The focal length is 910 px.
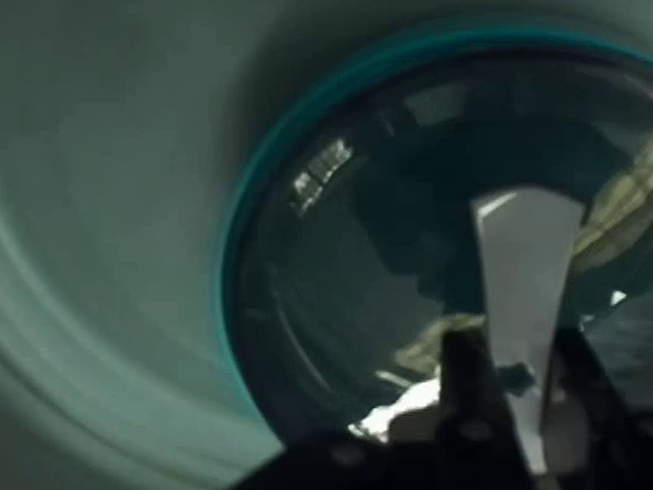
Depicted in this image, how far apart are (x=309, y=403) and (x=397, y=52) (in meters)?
0.071

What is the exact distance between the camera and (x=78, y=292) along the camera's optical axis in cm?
22.5

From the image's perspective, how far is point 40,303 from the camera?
0.735ft

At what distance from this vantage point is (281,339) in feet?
0.583

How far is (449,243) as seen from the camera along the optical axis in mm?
162

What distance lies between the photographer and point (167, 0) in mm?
188

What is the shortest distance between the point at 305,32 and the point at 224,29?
1.7cm

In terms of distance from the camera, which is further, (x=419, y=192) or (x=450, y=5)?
(x=450, y=5)

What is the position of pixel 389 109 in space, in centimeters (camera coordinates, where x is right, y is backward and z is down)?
(1.1, -15.5, -2.3)

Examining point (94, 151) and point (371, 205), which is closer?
point (371, 205)

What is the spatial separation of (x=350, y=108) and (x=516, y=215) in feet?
0.111

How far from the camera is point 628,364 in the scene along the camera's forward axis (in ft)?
0.563

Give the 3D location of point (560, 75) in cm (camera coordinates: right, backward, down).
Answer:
(3.8, -14.9, -2.8)

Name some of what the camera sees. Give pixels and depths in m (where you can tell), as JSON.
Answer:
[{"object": "dark see-through lid", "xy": [351, 258]}, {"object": "flared grey knob", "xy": [527, 253], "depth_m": 0.155}]

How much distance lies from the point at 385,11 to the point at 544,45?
1.85 inches

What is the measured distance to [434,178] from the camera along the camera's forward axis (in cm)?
15.8

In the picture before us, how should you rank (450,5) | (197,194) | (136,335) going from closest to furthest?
(450,5) < (197,194) < (136,335)

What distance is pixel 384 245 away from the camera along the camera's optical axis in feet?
0.540
